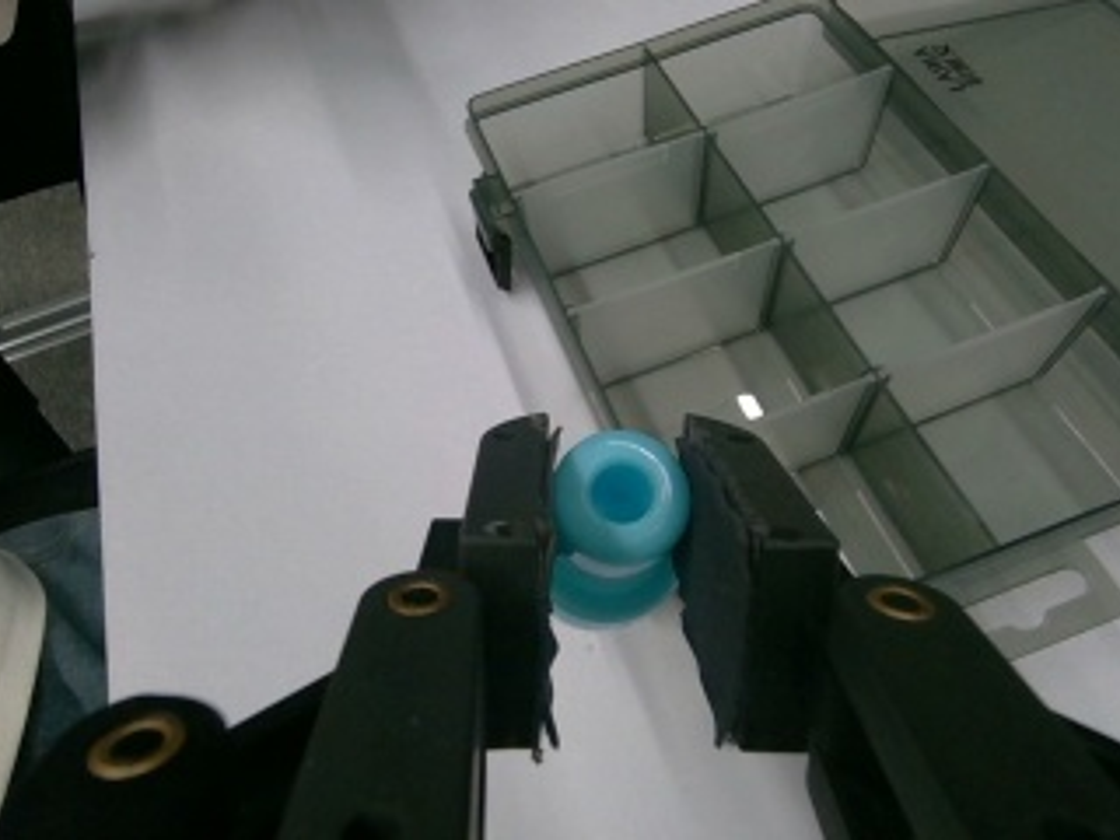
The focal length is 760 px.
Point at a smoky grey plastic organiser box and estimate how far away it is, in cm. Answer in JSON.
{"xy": [901, 250], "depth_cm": 23.4}
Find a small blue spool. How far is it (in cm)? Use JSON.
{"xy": [617, 477], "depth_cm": 10.0}
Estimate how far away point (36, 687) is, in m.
0.304
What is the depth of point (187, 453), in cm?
25.1
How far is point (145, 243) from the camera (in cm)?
30.0
